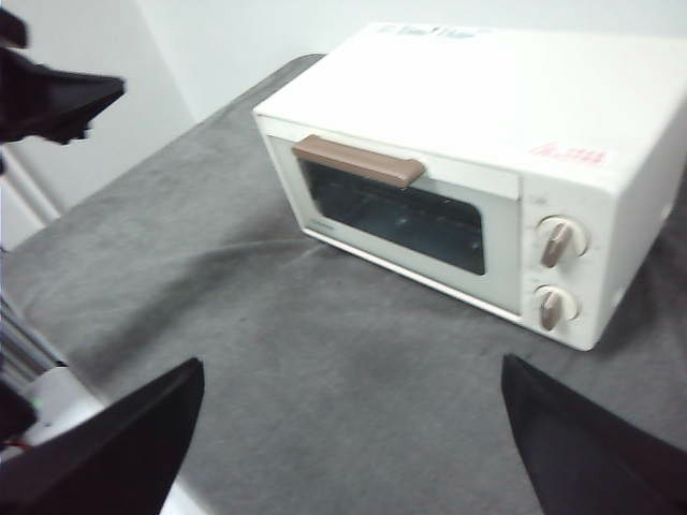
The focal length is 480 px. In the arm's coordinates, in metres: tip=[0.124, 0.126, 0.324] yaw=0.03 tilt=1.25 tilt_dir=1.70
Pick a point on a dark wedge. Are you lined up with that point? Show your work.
Dark wedge: at (54, 98)
Where the gripper would land if lowered vertically: below the image
Error right in the image ~ -0.253 m
Error up in the image ~ 0.312 m
Image right, in the arm's axes = (cos(yaw), sin(yaw)) = (cos(0.03), sin(0.03)) = (1.000, 0.030)
Image up, in the arm's axes = (-sin(yaw), cos(yaw)) = (-0.030, 1.000)
Move = error right * image right + error up * image up = -0.253 * (1.000, 0.030) + 0.312 * (-0.030, 1.000) = (-0.262, 0.304) m
New position = tip + move = (0.124, 0.126) + (-0.262, 0.304) = (-0.138, 0.430) m
Distance to move = sqrt((-0.262)**2 + 0.304**2) = 0.401 m
Lined up (within 0.02 m)? 0.401 >= 0.02, so no
